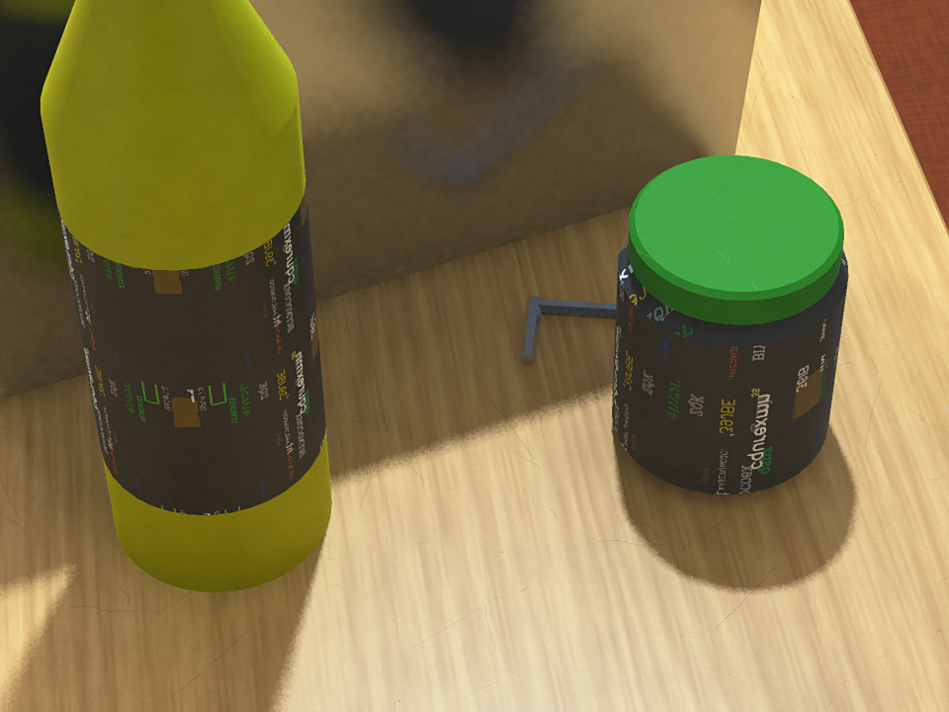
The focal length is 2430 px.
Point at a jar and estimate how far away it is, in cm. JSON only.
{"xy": [728, 323], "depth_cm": 78.8}
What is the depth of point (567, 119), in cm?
89.8
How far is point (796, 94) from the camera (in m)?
1.005
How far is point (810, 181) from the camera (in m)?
0.818
